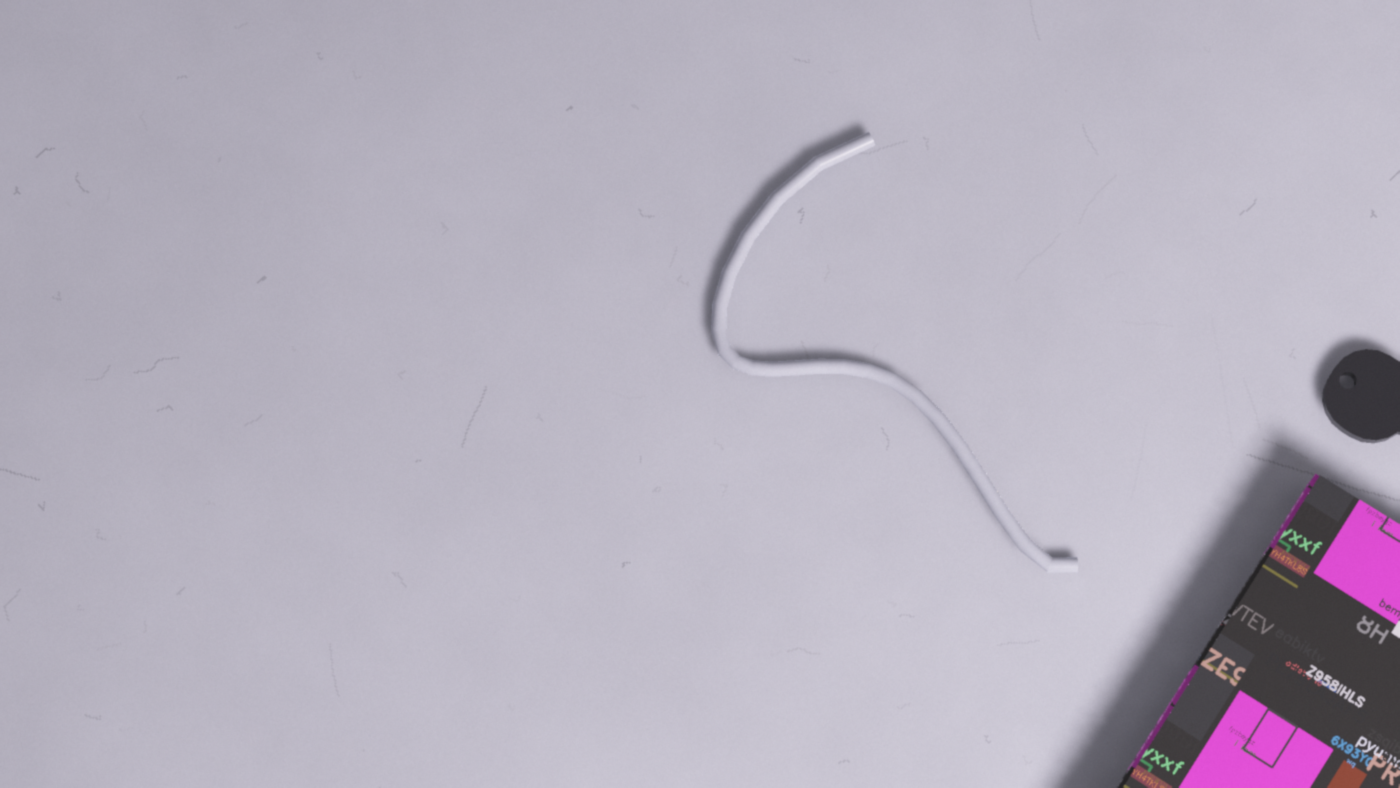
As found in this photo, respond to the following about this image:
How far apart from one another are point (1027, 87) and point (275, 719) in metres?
0.230

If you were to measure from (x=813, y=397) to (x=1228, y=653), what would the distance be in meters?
0.113

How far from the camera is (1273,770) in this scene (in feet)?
2.693

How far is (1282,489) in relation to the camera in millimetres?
849

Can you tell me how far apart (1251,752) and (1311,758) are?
13 millimetres

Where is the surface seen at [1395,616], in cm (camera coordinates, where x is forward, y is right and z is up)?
(82.8, 15.7, -5.0)

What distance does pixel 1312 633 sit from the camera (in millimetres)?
827

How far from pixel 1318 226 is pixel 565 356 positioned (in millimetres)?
179

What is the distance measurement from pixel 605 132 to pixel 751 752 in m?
0.151

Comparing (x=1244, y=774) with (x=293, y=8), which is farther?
(x=293, y=8)

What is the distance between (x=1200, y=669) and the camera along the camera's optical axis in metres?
0.826

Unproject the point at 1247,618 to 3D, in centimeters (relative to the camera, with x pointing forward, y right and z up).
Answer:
(82.8, 12.3, -5.1)

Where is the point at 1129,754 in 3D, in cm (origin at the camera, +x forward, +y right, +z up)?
(83.7, 9.8, -8.2)

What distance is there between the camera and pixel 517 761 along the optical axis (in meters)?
0.839

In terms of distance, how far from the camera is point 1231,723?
823 millimetres

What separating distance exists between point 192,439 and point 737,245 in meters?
0.135

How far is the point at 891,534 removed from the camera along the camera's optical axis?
848 millimetres

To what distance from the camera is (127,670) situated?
84.5 cm

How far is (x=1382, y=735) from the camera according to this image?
82.2cm
